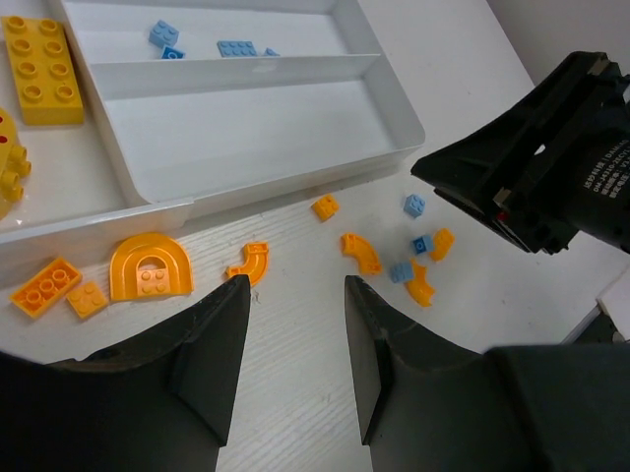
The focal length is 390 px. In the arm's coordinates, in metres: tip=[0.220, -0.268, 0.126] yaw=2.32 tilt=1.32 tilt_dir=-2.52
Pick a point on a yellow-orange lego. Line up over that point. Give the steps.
Yellow-orange lego: at (57, 277)
Going straight down, the gripper lands at: (222, 332)
Offset right in the picture ≈ -0.098 m
Offset up in the picture ≈ 0.023 m
Picture right, in the arm's axes = (cos(yaw), sin(yaw)) = (cos(2.32), sin(2.32)) = (-0.681, 0.732)
Picture up, in the arm's axes = (-sin(yaw), cos(yaw)) = (-0.732, -0.681)
Move = offset right * picture right + offset up * picture up = -0.098 * (-0.681, 0.732) + 0.023 * (-0.732, -0.681) = (0.050, -0.087) m
Goal = tip + move = (0.220, -0.268) + (0.050, -0.087) = (0.270, -0.355) m
Distance to move = sqrt(0.050^2 + (-0.087)^2) = 0.100 m
Lined up to begin with (within 0.02 m)? 0.100 >= 0.02, so no
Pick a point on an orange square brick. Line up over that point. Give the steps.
Orange square brick: at (86, 299)
Going straight down, the gripper lands at: (222, 332)
Offset right in the picture ≈ -0.081 m
Offset up in the picture ≈ 0.011 m
Picture right, in the arm's axes = (cos(yaw), sin(yaw)) = (cos(2.32), sin(2.32)) = (-0.681, 0.732)
Picture up, in the arm's axes = (-sin(yaw), cos(yaw)) = (-0.732, -0.681)
Move = offset right * picture right + offset up * picture up = -0.081 * (-0.681, 0.732) + 0.011 * (-0.732, -0.681) = (0.047, -0.067) m
Goal = tip + move = (0.220, -0.268) + (0.047, -0.067) = (0.267, -0.335) m
Distance to move = sqrt(0.047^2 + (-0.067)^2) = 0.082 m
Lined up to begin with (within 0.02 m)? 0.082 >= 0.02, so no
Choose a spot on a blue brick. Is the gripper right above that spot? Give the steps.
Blue brick: at (162, 34)
Going straight down, the gripper lands at: (222, 332)
Offset right in the picture ≈ -0.071 m
Offset up in the picture ≈ 0.213 m
Picture right, in the arm's axes = (cos(yaw), sin(yaw)) = (cos(2.32), sin(2.32)) = (-0.681, 0.732)
Picture up, in the arm's axes = (-sin(yaw), cos(yaw)) = (-0.732, -0.681)
Move = offset right * picture right + offset up * picture up = -0.071 * (-0.681, 0.732) + 0.213 * (-0.732, -0.681) = (-0.108, -0.197) m
Goal = tip + move = (0.220, -0.268) + (-0.108, -0.197) = (0.112, -0.465) m
Distance to move = sqrt((-0.108)^2 + (-0.197)^2) = 0.225 m
Lined up (within 0.02 m)? 0.225 >= 0.02, so no
